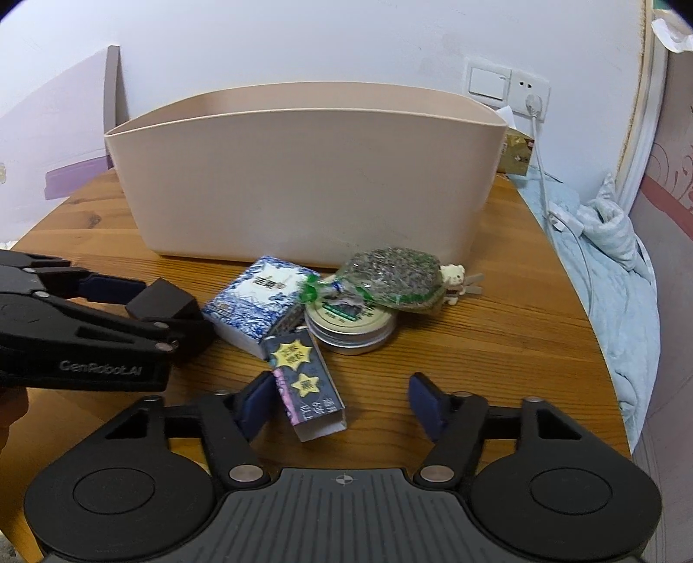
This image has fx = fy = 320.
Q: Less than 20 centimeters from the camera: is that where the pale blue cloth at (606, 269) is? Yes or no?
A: no
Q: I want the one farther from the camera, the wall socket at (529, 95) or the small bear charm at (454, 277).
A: wall socket
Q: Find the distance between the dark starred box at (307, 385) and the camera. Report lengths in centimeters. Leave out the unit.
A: 14
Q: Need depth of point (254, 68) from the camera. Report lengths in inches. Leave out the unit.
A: 20
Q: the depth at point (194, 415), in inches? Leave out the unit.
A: 3
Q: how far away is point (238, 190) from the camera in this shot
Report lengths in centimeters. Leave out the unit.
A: 18
